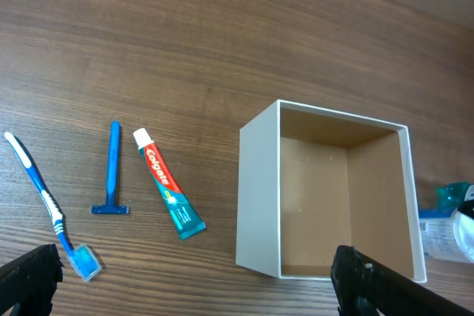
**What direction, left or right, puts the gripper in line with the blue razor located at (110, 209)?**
left

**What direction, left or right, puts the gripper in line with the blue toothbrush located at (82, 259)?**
left

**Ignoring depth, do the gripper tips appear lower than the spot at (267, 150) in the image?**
yes

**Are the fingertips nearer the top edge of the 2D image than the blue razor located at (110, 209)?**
no

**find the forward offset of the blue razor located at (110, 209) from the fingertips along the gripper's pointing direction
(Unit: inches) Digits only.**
7.8

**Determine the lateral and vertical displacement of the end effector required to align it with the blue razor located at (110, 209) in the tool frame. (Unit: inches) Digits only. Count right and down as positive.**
(-3.9, 4.9)

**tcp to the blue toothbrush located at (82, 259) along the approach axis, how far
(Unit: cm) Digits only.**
15.7

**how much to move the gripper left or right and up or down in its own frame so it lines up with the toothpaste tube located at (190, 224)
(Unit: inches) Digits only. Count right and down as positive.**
(-0.3, 6.0)

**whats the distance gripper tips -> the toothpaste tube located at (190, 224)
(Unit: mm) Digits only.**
256

